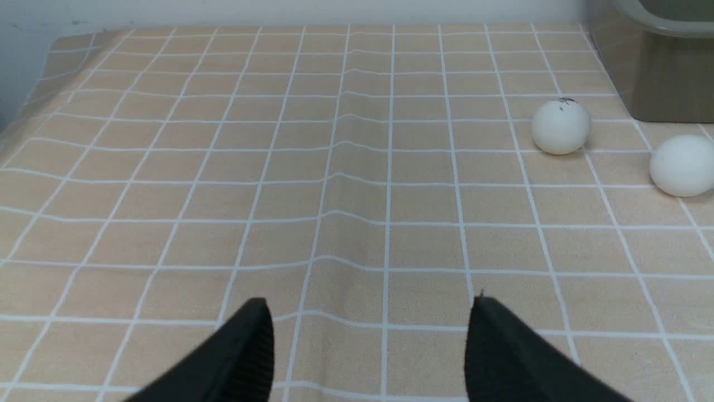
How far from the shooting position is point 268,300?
287mm

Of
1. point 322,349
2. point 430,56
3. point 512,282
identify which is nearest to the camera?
point 322,349

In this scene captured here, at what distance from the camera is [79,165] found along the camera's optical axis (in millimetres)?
382

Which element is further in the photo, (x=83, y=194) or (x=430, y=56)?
(x=430, y=56)

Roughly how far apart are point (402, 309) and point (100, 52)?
0.43 m

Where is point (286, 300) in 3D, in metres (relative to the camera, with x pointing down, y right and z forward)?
(0.053, -0.041, 0.286)

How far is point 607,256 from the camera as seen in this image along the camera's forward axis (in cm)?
30.2

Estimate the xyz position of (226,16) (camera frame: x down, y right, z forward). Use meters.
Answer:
(-0.212, -0.148, 0.562)

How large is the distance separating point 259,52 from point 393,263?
12.00 inches

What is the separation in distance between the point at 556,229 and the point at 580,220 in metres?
0.02

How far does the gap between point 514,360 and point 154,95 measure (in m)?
0.44

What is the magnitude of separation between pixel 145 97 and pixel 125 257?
195 millimetres

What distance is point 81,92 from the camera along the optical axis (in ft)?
1.51

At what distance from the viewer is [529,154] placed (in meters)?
0.38

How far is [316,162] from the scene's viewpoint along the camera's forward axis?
378mm

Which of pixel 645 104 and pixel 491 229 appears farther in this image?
pixel 645 104

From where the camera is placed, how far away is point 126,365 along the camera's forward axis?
0.26 metres

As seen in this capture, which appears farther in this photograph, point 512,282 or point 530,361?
point 512,282

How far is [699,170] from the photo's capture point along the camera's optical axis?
313mm

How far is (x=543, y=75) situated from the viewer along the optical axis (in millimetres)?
459

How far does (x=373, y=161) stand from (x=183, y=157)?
0.15 m

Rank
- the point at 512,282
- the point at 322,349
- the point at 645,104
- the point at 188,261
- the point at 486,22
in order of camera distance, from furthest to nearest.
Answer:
1. the point at 486,22
2. the point at 645,104
3. the point at 188,261
4. the point at 512,282
5. the point at 322,349

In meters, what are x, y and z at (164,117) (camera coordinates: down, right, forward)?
(-0.076, -0.166, 0.430)
